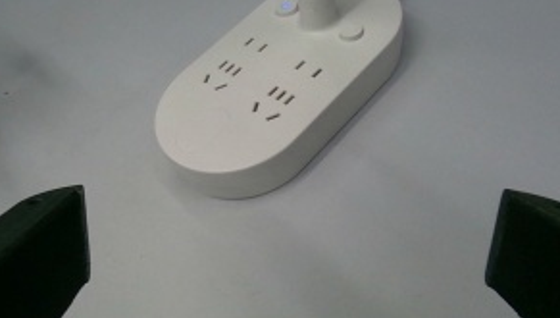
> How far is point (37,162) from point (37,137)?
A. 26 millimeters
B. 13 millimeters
A. 26 millimeters
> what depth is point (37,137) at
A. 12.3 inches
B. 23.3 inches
A. 12.3 inches
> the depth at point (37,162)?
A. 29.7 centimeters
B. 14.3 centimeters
A. 29.7 centimeters
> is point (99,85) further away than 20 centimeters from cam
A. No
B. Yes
B. Yes
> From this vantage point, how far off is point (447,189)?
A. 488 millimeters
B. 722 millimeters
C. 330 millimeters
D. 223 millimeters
D. 223 millimeters
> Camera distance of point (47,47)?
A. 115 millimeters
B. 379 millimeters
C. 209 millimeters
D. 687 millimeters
B. 379 millimeters
